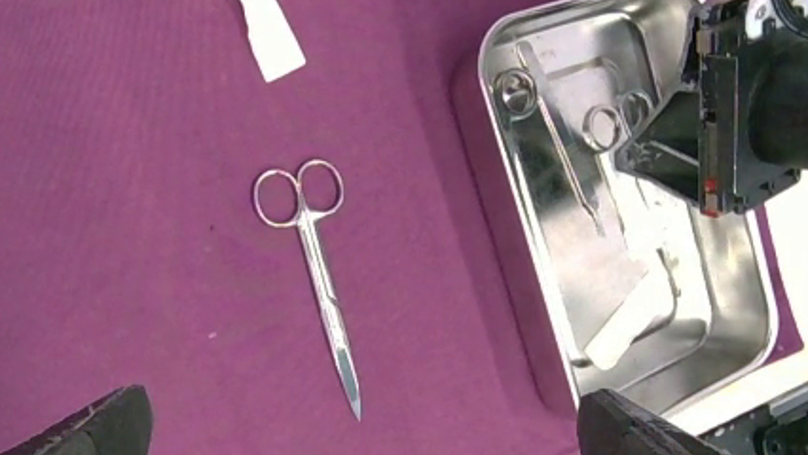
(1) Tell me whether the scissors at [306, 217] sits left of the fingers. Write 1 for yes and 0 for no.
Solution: 1
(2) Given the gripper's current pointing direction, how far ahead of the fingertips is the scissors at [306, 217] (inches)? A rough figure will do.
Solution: 8
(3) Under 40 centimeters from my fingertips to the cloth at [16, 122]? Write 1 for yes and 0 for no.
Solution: 1
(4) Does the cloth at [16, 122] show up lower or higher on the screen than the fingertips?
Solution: higher
